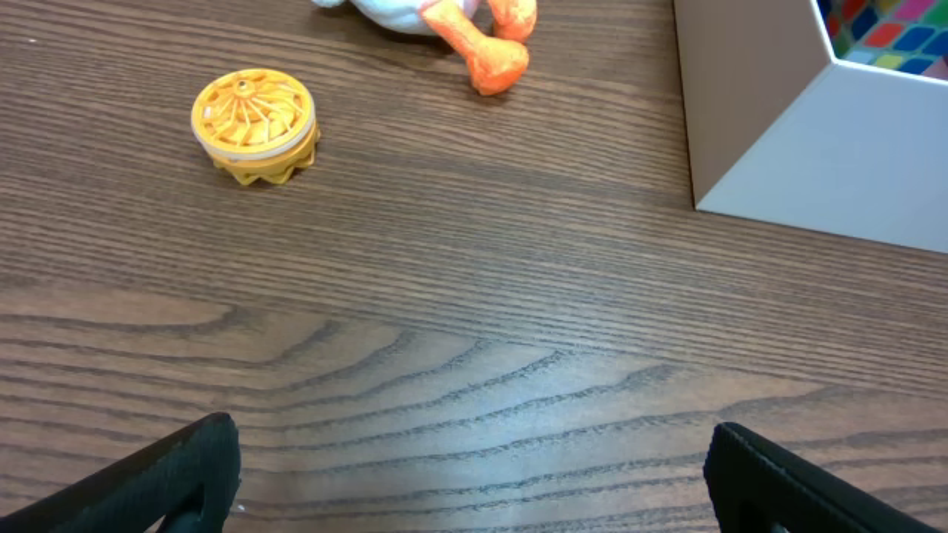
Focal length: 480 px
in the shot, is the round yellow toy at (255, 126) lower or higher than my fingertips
In the shot, the round yellow toy at (255, 126) appears higher than the fingertips.
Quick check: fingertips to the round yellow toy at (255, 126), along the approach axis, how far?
I'd say 13.6 centimeters.
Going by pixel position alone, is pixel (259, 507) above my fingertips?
No.
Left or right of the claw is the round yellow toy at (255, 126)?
Left, no doubt.
